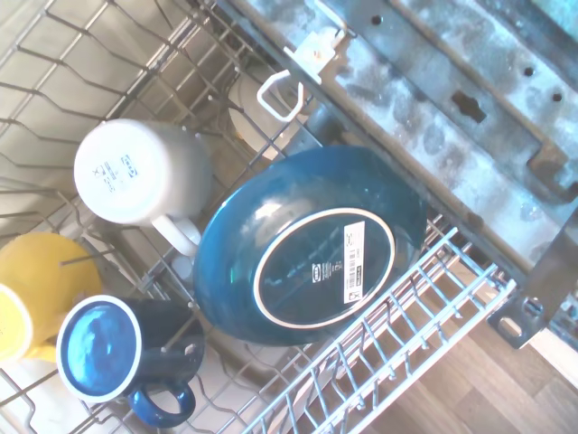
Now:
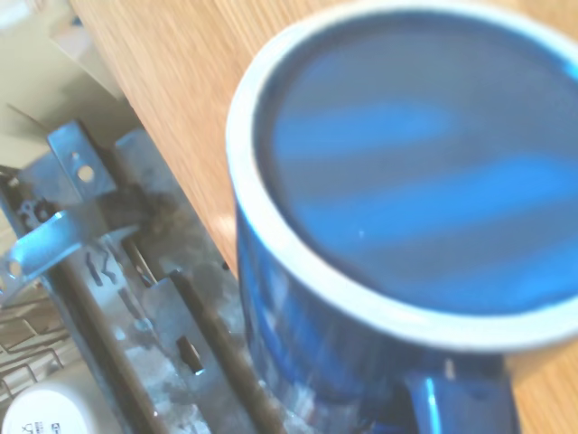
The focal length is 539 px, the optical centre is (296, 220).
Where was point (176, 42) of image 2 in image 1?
out of view
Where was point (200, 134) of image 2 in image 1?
out of view
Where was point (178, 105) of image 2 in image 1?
out of view
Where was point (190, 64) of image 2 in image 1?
out of view
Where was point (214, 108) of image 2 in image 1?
out of view
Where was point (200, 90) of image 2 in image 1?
out of view
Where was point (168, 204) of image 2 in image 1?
out of view
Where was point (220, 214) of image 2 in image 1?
out of view
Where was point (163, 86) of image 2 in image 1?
out of view
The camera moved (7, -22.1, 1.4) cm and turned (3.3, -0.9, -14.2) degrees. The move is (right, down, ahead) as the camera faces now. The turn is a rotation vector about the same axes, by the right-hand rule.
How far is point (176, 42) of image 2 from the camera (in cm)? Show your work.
Same point in image 1: out of view, so can't triangulate
Estimated depth ≈ 22.3 cm
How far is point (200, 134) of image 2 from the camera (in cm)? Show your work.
Same point in image 1: out of view, so can't triangulate
Estimated depth ≈ 21.8 cm
